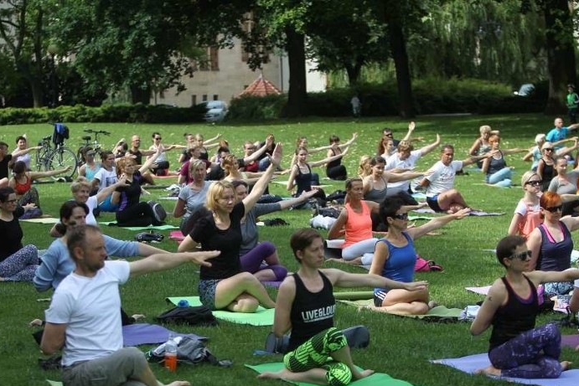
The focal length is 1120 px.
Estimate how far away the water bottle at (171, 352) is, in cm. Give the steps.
Edge pixels: (172, 338), (171, 371)
Real size ≈ 24.9 cm
Size in pixels = sqrt((172 - 171)^2 + (371 - 338)^2) = 33 px
Distance from the camera = focal length * real size / size in pixels = 1120 * 24.9 / 33 = 845.1 cm
